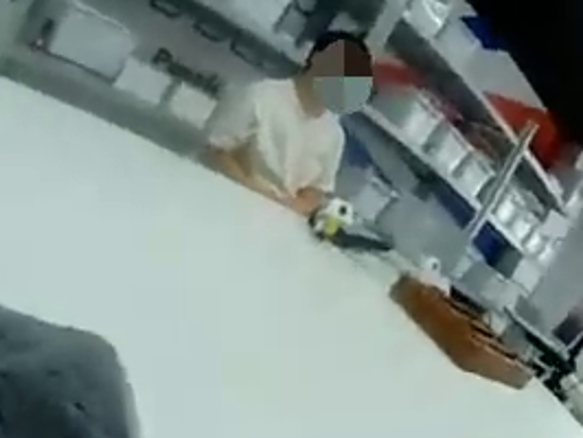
The z-distance from the camera to the point at <183, 239> is 20.0 inches.
From the camera's viewpoint, the farther of the point at <235, 340> and the point at <303, 18> is the point at <303, 18>.
The distance of the point at <303, 18> from the point at <349, 248> is about 81.5 inches.
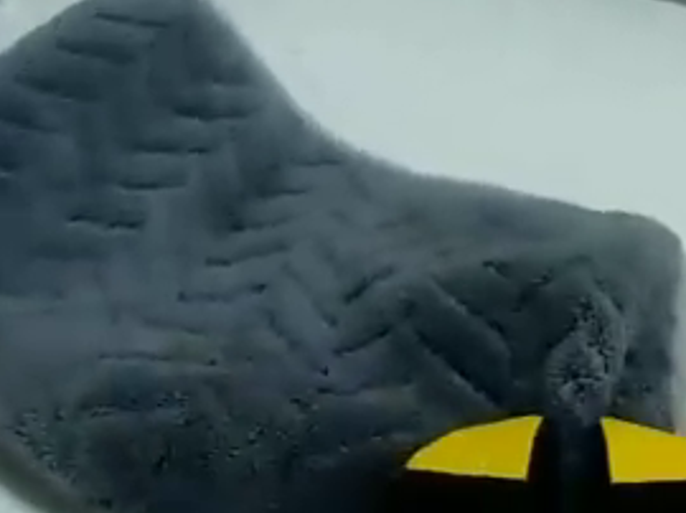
The z-distance from the camera to the point at <544, 36> is 17.3 inches.
From the camera's viewpoint, the farther of the point at <235, 8> and the point at <387, 97> is the point at <235, 8>.
The distance of the point at <661, 184> from the point at <544, 36> is about 10.7 inches.
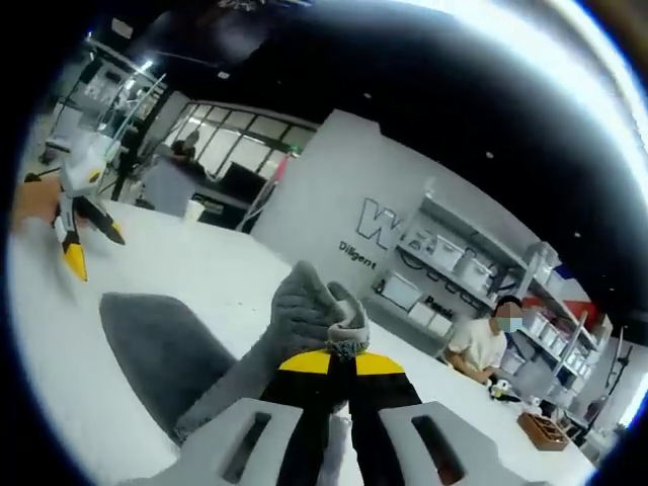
The z-distance from the camera to the point at <317, 158> is 107.5 inches.
The distance of the point at <317, 158> from the point at <301, 176> is about 13.3 inches.
